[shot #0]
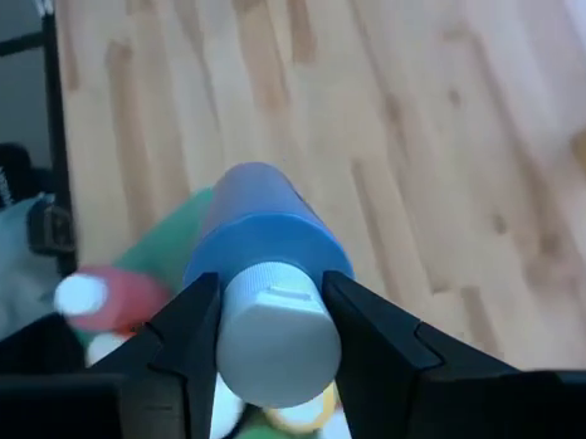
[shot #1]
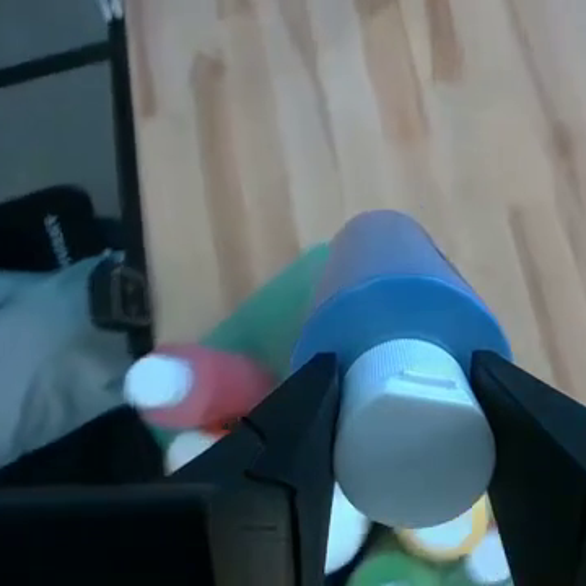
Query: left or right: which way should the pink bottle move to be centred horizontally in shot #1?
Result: right
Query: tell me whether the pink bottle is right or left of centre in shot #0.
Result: left
